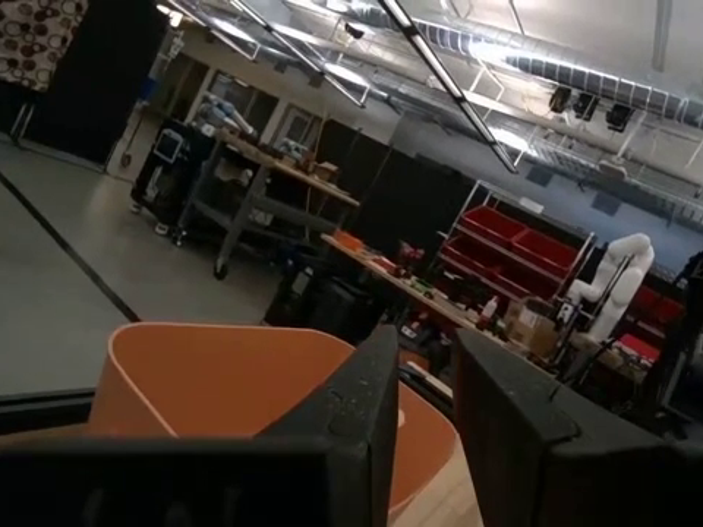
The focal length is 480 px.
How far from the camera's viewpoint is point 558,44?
3.119m

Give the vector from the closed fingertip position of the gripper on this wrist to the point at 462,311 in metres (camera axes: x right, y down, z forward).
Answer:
(0.716, 0.296, 2.985)

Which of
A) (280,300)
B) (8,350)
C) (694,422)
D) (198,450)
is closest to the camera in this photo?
(198,450)

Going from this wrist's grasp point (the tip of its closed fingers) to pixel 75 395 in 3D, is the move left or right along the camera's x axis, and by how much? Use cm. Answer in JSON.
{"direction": "left", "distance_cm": 24.1}

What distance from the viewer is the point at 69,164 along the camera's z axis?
15.857 feet

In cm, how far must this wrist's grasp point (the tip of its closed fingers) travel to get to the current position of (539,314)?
272.0

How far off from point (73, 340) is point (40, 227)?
4.390 ft

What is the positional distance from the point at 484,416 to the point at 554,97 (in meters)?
4.269

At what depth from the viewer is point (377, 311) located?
3.405 meters

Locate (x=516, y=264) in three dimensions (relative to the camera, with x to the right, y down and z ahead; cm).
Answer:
(129.0, 0.6, 362.0)

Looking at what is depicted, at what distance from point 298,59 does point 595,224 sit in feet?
11.469

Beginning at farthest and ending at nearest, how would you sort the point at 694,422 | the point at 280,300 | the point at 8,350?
the point at 280,300
the point at 8,350
the point at 694,422

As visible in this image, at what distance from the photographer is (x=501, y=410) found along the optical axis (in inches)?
2.83

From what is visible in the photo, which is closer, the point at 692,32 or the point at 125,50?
the point at 692,32

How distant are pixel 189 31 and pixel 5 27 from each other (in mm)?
2803

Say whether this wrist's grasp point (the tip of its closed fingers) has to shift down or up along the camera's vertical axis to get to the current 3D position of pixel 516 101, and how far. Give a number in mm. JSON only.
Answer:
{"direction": "up", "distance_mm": 1472}

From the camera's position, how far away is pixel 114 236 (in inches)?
140.06

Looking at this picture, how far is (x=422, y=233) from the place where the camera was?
443.5 cm

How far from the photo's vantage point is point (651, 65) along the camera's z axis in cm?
294.5

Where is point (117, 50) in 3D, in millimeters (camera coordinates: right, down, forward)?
(-2159, -1978, 4553)

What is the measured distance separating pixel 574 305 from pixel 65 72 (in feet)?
15.111

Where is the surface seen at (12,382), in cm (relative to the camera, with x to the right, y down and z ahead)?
(-115.4, 40.9, 169.0)

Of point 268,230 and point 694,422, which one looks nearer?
point 694,422

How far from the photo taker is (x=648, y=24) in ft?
8.772

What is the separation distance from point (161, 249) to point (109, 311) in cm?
136.7

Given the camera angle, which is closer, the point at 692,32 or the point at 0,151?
the point at 692,32

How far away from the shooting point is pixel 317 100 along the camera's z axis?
201.75 inches
